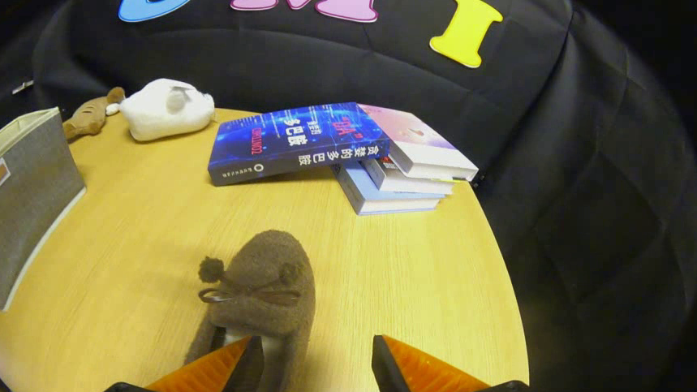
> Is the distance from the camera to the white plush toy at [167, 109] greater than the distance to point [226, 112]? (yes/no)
no
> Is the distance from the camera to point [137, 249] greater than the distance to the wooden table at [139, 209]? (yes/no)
no
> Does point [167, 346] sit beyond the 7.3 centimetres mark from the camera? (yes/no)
yes
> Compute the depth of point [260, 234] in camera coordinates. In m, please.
approx. 0.25 metres
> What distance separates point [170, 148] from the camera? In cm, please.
approx. 42 centimetres
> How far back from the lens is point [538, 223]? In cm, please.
approx. 72 centimetres
